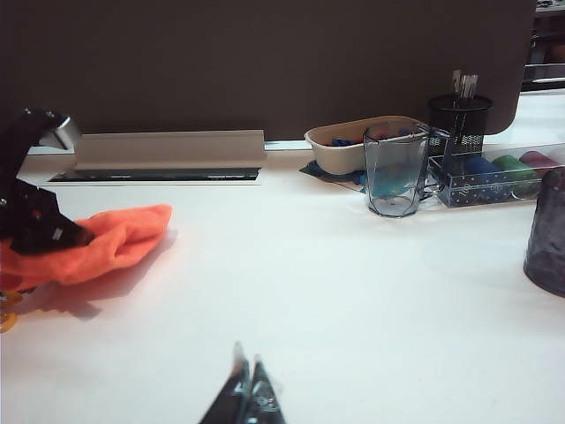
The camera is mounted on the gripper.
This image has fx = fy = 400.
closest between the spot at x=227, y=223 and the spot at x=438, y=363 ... the spot at x=438, y=363
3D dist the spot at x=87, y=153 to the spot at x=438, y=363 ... 70.4 cm
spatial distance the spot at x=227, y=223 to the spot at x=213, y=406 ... 28.2 cm
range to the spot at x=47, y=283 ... 43.6 cm
